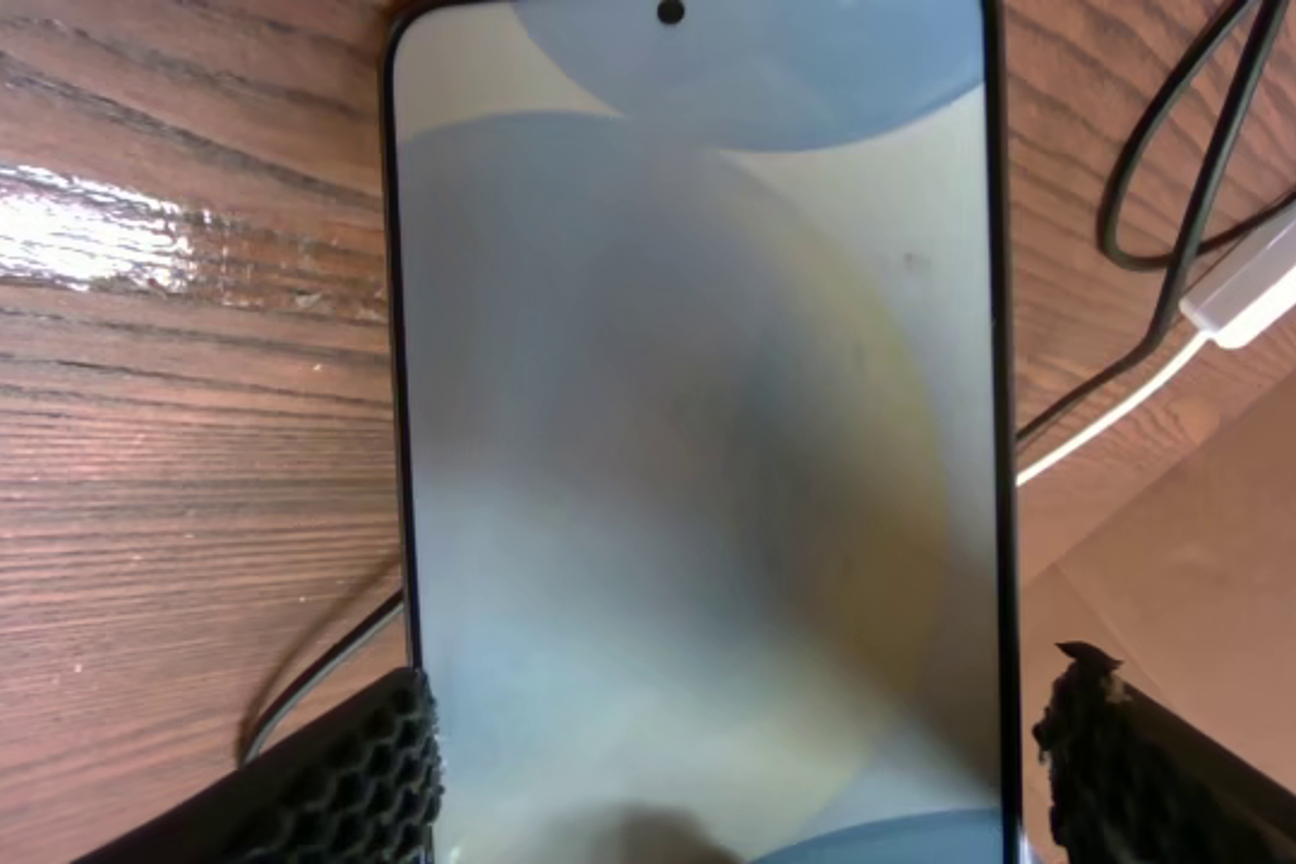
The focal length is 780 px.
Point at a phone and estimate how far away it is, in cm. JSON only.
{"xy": [697, 171], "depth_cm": 8.1}
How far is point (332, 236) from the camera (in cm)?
11.8
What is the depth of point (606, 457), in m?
0.086
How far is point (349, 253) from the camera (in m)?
0.122
